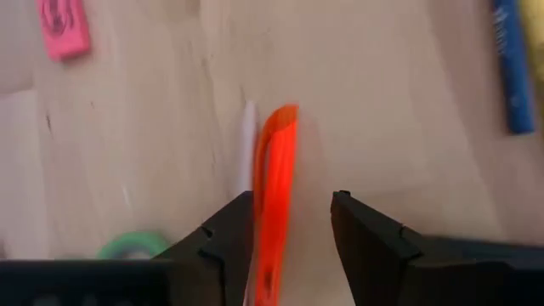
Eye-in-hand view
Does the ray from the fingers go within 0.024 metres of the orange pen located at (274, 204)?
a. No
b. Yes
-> b
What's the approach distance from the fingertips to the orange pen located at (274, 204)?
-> 1.0 centimetres
